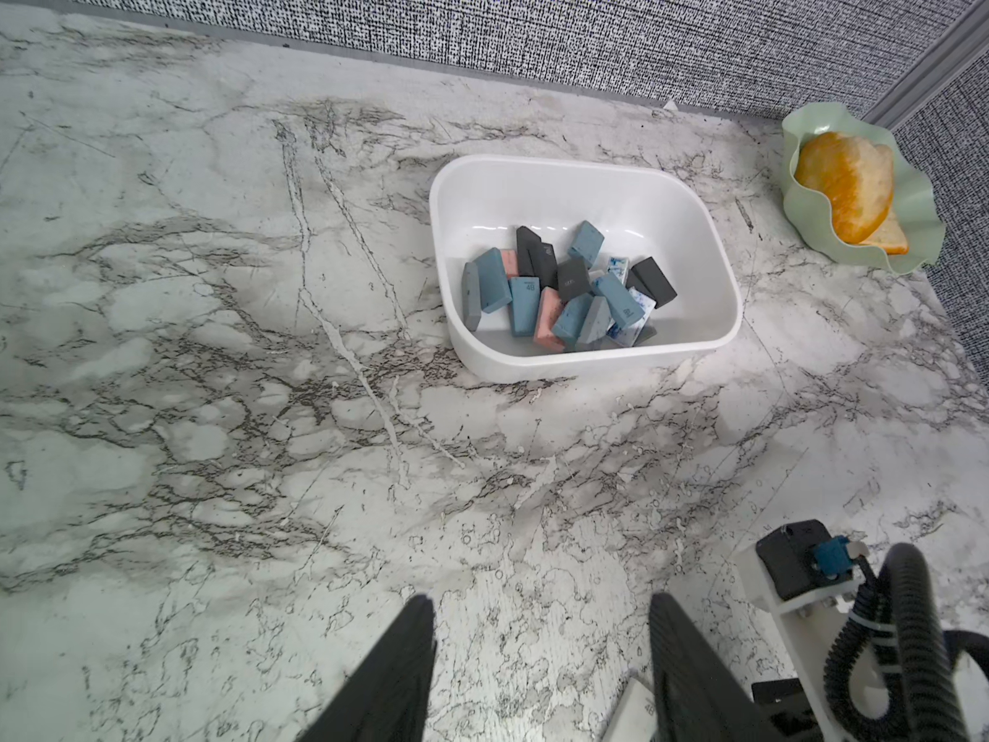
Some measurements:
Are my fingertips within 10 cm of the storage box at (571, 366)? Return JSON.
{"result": false}
